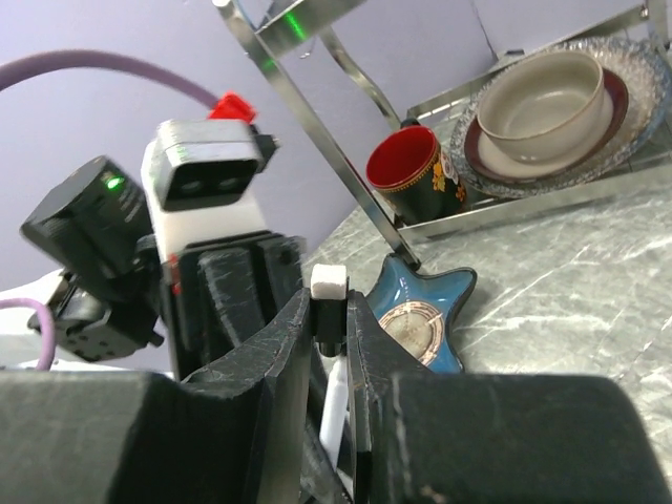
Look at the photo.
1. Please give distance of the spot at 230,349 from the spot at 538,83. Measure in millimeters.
542 mm
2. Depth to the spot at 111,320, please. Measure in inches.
10.9 in
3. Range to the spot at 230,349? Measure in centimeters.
20.7 cm
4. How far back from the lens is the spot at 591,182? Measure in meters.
0.464 m
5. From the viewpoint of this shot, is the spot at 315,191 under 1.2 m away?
yes
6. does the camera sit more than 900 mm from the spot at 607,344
no
